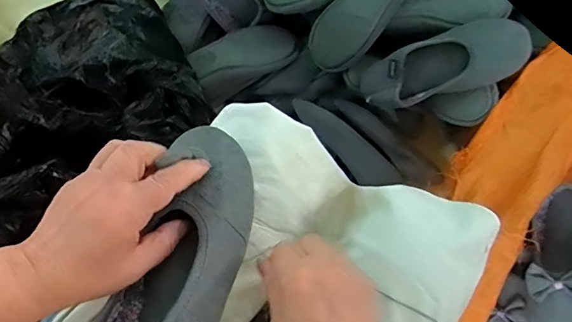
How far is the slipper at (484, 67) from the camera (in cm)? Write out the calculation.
Opposite edges: (359, 89), (530, 37)
Real span across the view: about 27.2 cm
Span in the image = sqrt((530 - 359)^2 + (89 - 37)^2) = 179 px
Focal length: about 450 px
Depth = focal length * real span / span in the image = 450 * 27.2 / 179 = 68.4 cm
